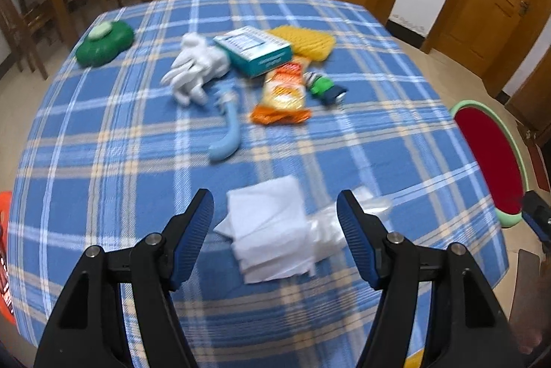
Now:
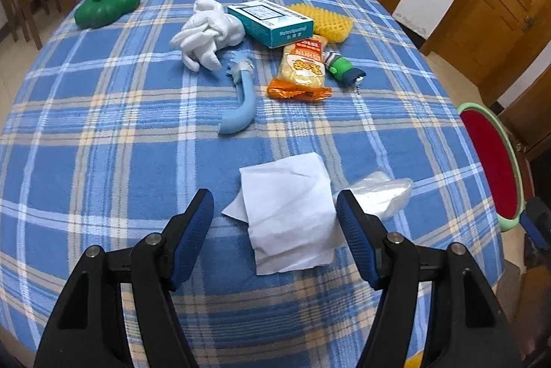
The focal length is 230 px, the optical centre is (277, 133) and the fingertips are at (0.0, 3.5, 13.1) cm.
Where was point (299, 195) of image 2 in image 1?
[275, 214]
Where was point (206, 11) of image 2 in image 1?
[192, 48]
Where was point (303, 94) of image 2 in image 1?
[284, 118]
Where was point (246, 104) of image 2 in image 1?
[231, 133]
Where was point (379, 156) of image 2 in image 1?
[363, 169]
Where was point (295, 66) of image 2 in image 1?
[275, 92]
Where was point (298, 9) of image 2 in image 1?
[281, 32]
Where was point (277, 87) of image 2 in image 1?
[260, 114]
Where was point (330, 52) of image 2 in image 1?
[311, 72]
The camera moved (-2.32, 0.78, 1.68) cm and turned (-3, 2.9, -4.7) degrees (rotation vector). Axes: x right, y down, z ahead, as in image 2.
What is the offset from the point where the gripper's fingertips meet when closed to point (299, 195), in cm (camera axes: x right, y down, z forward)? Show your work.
Same point in image 1: (275, 214)
Lens distortion: small
Without the rotation = (275, 214) rotated by (3, -2.9, 4.7) degrees = (257, 200)
Parallax in x = 257 - 299 = -42 px
Pixels from centre = 257 - 277 = -20 px
Depth = (focal length * move right - pixels from centre * move ahead) / parallax = (230 * (-2.32) - (-20) * 1.68) / (-42) = (-533.6 - (-33.6)) / (-42) = -500 / (-42) = 11.9 cm
Right of the camera = (x - centre x) * depth / focal length = (299 - 277) * 11.9 / 230 = 1.1 cm
Down from the camera = (y - centre y) * depth / focal length = (195 - 133) * 11.9 / 230 = 3.2 cm
From the fingertips = (right, down, depth) - fingertips = (1.1, 3.2, 11.9) - (0.0, 3.5, 13.1) = (1.1, -0.3, -1.2) cm
Between the fingers? yes
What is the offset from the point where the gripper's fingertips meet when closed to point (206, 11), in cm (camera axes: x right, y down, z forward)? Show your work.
Same point in image 1: (192, 48)
Lens distortion: significant, but it mostly cancels in the depth
Without the rotation = (192, 48) rotated by (3, -2.9, 4.7) degrees = (185, 25)
Parallax in x = 185 - 206 = -21 px
Pixels from centre = 185 - 277 = -92 px
Depth = (focal length * move right - pixels from centre * move ahead) / parallax = (230 * (-2.32) - (-92) * 1.68) / (-21) = (-533.6 - (-154.56)) / (-21) = -379.04 / (-21) = 18.0 cm
Right of the camera: about -6.5 cm
Down from the camera: about -11.0 cm
From the fingertips = (right, down, depth) - fingertips = (-6.5, -11.0, 18.0) - (0.0, 3.5, 13.1) = (-6.5, -14.5, 4.9) cm
Between the fingers? no
